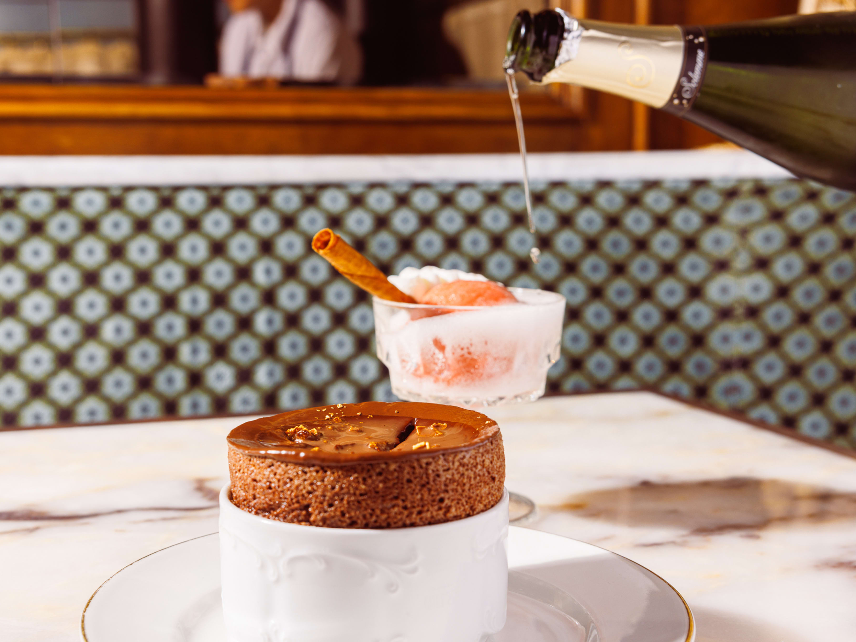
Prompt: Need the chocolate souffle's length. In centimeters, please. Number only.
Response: 8.9

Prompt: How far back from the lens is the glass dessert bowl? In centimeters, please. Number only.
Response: 65.7

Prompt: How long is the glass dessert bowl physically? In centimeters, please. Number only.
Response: 8.9

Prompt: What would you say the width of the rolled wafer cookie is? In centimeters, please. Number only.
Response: 1.3

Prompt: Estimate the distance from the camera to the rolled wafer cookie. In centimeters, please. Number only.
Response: 65.4

